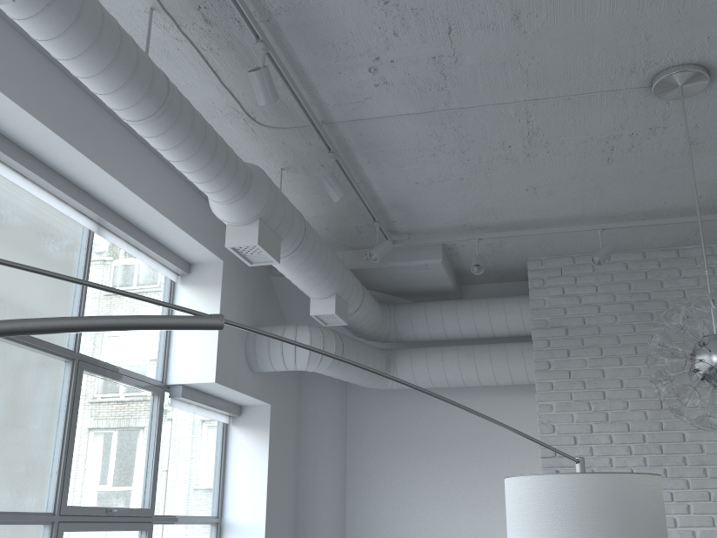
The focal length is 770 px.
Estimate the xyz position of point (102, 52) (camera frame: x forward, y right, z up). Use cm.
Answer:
(249, -81, 69)

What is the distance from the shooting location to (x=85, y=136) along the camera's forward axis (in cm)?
356

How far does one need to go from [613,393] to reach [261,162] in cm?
287

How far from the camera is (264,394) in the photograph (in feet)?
17.8

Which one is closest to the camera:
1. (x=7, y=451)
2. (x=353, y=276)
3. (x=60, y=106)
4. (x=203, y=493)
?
(x=60, y=106)

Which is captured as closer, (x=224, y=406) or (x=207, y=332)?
(x=207, y=332)

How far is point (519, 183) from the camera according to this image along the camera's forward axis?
4.45m

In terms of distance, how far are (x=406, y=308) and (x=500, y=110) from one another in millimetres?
2523

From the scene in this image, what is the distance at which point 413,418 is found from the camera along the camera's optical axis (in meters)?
6.14

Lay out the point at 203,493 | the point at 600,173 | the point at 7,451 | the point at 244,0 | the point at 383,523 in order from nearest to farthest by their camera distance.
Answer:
the point at 244,0 → the point at 600,173 → the point at 383,523 → the point at 7,451 → the point at 203,493

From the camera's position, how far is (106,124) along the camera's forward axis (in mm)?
3732

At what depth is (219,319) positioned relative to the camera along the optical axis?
1.45 metres

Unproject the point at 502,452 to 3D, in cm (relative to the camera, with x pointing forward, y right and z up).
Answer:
(588, 110, -140)

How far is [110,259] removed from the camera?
36.2m

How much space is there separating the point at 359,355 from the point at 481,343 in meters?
1.22

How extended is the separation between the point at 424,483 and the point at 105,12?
4470 mm

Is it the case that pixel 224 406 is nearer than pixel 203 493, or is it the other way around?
pixel 224 406

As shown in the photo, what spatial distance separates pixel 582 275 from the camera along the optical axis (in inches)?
218

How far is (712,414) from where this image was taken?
2.85 metres

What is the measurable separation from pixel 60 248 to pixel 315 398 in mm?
17614

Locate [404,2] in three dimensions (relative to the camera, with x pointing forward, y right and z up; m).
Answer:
(2.92, 0.17, 1.01)

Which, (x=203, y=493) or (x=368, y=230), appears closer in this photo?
(x=368, y=230)

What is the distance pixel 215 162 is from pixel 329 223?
1890 millimetres
